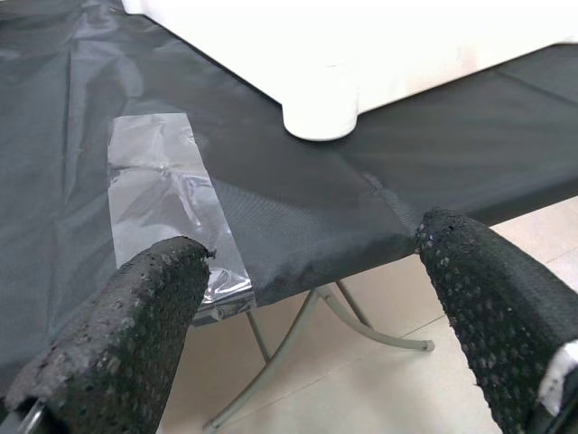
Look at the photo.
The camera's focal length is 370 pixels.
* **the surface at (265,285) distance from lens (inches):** 7.0
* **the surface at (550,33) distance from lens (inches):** 13.5
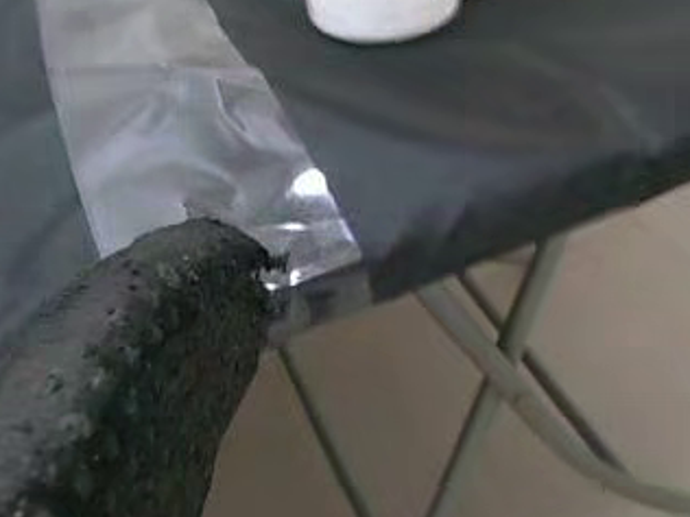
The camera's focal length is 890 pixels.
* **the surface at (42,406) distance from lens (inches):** 2.7
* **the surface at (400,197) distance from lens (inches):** 9.3
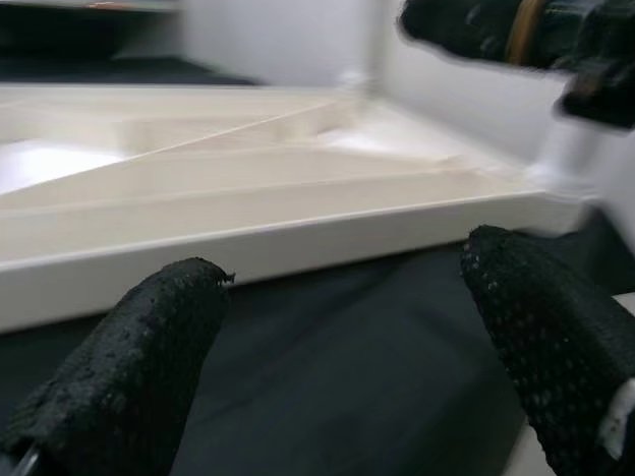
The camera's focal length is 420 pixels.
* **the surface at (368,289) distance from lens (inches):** 8.6
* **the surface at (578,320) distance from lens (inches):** 2.5
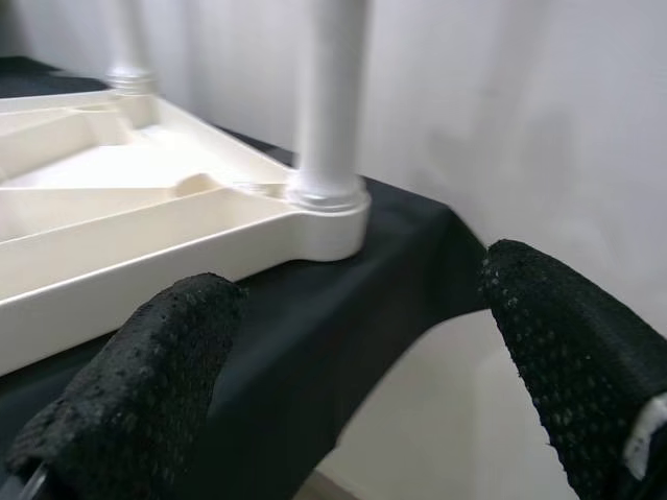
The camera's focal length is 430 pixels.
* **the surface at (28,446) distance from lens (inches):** 2.1
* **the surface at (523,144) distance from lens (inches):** 13.0
